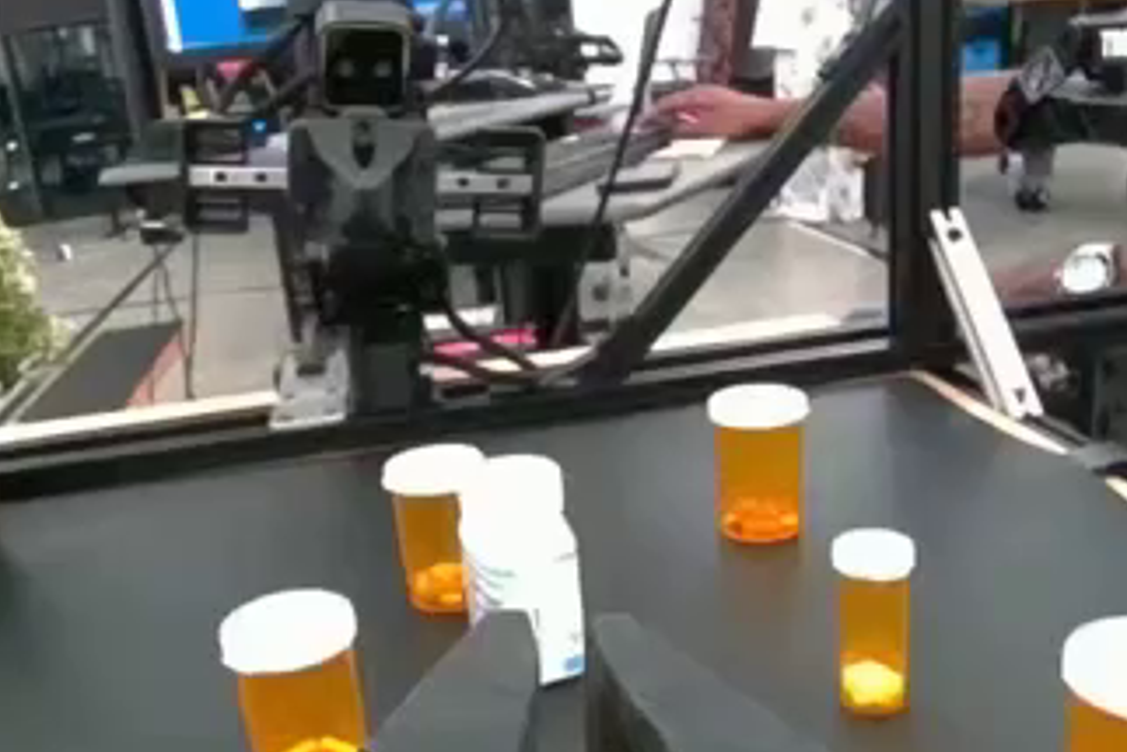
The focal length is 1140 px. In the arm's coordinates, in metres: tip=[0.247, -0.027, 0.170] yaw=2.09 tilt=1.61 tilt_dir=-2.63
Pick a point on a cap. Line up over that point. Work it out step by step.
Cap: pixel (288, 627)
Going straight down, the gripper lands: below the image
Error right in the image: about -0.077 m
Error up in the image: about 0.249 m
Image right, in the arm's axes = (cos(yaw), sin(yaw)) = (cos(2.09), sin(2.09)) = (-0.496, 0.868)
Image up, in the arm's axes = (-sin(yaw), cos(yaw)) = (-0.868, -0.496)
Move = error right * image right + error up * image up = -0.077 * (-0.496, 0.868) + 0.249 * (-0.868, -0.496) = (-0.178, -0.190) m
New position = tip + move = (0.247, -0.027) + (-0.178, -0.190) = (0.069, -0.217) m
Length of the move = sqrt((-0.178)^2 + (-0.190)^2) = 0.260 m
Lined up to begin with (within 0.02 m)? 0.260 >= 0.02, so no
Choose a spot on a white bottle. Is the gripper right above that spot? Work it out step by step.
White bottle: pixel (516, 536)
Going straight down, the gripper lands: below the image
Error right in the image: about 0.003 m
Error up in the image: about 0.304 m
Image right, in the arm's axes = (cos(yaw), sin(yaw)) = (cos(2.09), sin(2.09)) = (-0.496, 0.868)
Image up, in the arm's axes = (-sin(yaw), cos(yaw)) = (-0.868, -0.496)
Move = error right * image right + error up * image up = 0.003 * (-0.496, 0.868) + 0.304 * (-0.868, -0.496) = (-0.265, -0.148) m
New position = tip + move = (0.247, -0.027) + (-0.265, -0.148) = (-0.018, -0.175) m
Length of the move = sqrt((-0.265)^2 + (-0.148)^2) = 0.304 m
Lined up (within 0.02 m)? 0.304 >= 0.02, so no
